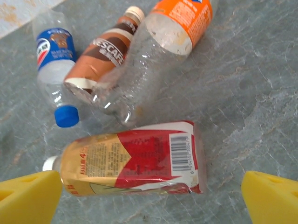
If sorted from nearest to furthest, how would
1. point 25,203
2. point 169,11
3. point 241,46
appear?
point 25,203, point 169,11, point 241,46

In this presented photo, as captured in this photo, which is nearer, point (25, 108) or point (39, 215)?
point (39, 215)

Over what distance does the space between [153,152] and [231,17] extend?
220mm

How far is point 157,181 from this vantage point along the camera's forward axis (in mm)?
146

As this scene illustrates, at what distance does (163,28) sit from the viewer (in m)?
0.199

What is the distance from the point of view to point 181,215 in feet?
0.615

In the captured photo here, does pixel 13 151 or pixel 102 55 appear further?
pixel 13 151

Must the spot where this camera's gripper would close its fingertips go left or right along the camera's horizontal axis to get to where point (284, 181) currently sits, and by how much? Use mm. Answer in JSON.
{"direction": "right", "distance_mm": 56}

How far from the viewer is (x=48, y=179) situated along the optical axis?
83 millimetres

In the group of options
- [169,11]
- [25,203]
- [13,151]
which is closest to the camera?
[25,203]

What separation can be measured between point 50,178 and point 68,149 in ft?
0.373

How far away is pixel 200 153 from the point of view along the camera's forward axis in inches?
6.53

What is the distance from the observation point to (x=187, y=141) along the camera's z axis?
14.8 centimetres

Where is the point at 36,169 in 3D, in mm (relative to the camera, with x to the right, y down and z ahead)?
(-175, 89, 275)

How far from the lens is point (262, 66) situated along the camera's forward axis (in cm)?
21.3

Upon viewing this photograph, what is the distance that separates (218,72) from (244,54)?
38 millimetres

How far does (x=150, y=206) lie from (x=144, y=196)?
1.2 cm

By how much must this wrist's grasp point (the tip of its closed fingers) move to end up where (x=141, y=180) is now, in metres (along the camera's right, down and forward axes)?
(-0.008, 0.023, 0.057)

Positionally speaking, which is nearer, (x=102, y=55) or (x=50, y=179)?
(x=50, y=179)

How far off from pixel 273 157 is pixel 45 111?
1.097 feet

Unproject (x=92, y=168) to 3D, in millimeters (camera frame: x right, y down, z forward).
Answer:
(-54, 54, 169)

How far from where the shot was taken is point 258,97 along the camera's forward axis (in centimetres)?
20.2

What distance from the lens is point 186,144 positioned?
0.485ft

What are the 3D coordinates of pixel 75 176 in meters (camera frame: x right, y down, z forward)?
(-0.072, 0.063, 0.173)

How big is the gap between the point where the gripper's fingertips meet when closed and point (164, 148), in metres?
0.059

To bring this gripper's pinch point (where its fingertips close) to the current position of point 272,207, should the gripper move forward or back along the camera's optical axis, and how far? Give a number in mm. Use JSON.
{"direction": "back", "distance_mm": 22}
